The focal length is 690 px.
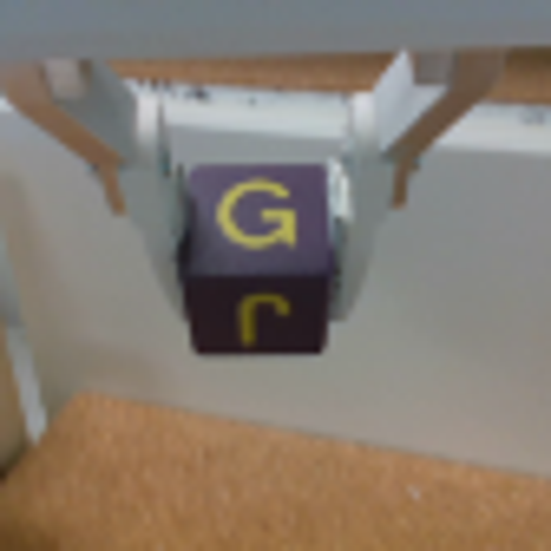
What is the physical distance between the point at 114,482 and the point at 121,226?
0.195 metres

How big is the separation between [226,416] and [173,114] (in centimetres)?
25.3

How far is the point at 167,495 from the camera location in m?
0.518

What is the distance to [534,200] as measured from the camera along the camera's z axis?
0.415 m

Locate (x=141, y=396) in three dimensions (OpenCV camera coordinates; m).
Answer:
(-0.120, 0.103, 0.588)

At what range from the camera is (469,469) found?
1.744ft

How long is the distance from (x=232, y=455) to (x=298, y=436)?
5.5cm

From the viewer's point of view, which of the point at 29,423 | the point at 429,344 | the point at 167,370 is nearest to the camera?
the point at 429,344

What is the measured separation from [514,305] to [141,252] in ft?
0.871

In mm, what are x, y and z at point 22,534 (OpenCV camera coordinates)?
(-183, 183, 493)

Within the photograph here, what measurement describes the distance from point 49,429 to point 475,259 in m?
0.367

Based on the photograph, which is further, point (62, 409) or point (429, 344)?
point (62, 409)

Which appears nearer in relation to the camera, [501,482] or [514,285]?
[514,285]

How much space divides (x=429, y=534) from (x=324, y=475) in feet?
0.285

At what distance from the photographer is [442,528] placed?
19.37 inches

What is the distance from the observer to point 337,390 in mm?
527

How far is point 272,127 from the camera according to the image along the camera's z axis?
440 mm

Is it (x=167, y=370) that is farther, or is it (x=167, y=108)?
(x=167, y=370)

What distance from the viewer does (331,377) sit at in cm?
52.2

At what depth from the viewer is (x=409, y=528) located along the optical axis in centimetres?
49.2

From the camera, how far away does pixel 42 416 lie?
648 millimetres

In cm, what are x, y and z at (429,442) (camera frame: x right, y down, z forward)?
(11.4, 12.9, 53.4)

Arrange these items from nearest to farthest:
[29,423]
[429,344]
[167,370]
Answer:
[429,344]
[167,370]
[29,423]
